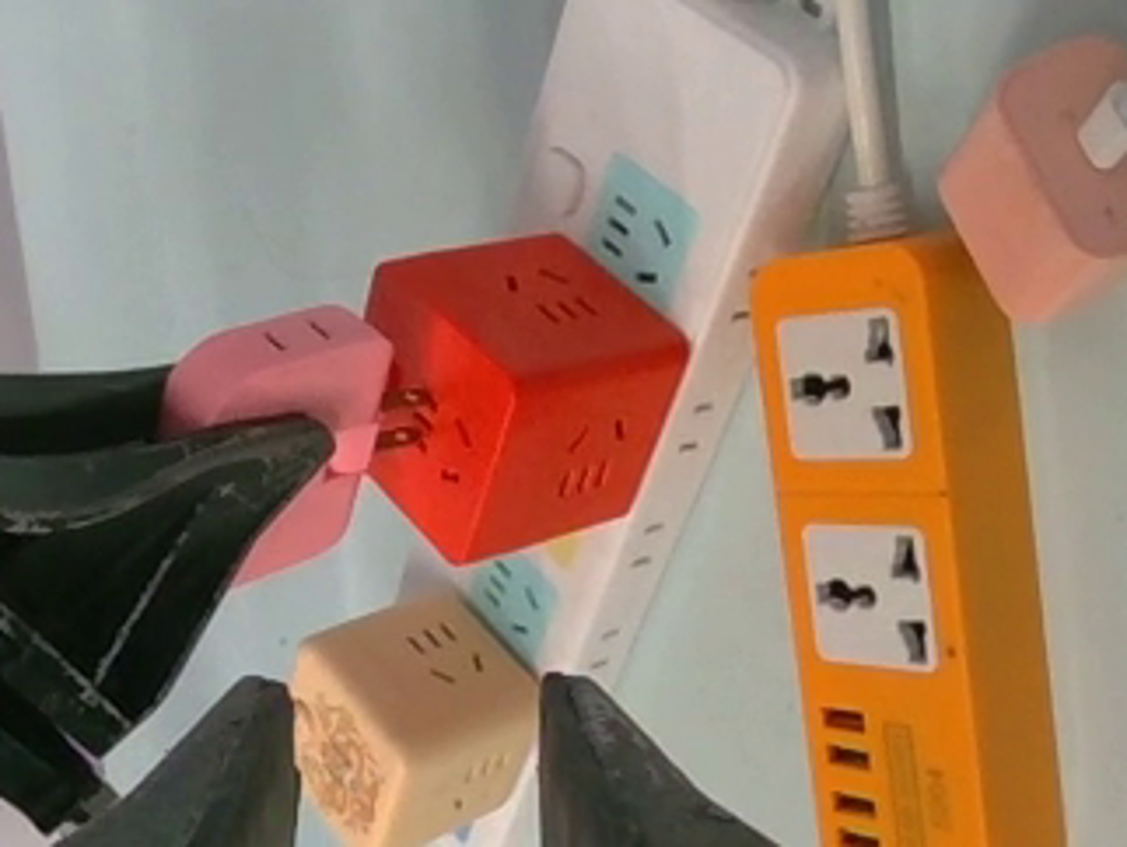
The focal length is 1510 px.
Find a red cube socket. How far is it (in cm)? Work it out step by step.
Location: (537, 358)
Edge pixels: (501, 244), (552, 537)
Size in the image = sqrt((552 - 501)^2 + (537 - 244)^2) = 297 px
Physical size: about 7.7 cm
Distance = focal length * physical size / size in the image = 1510 * 7.7 / 297 = 39.1 cm
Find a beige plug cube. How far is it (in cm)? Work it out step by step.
Location: (414, 691)
Edge pixels: (361, 620), (462, 820)
Size in the image = sqrt((462 - 361)^2 + (820 - 620)^2) = 224 px
Physical size: about 6.7 cm
Distance = focal length * physical size / size in the image = 1510 * 6.7 / 224 = 45.2 cm
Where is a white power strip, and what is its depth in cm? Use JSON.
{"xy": [684, 152], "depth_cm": 36.7}
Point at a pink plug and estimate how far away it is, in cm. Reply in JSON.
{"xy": [302, 362], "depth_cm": 32.7}
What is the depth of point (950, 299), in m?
0.33
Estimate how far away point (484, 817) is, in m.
0.50
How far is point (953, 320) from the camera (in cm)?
32.8
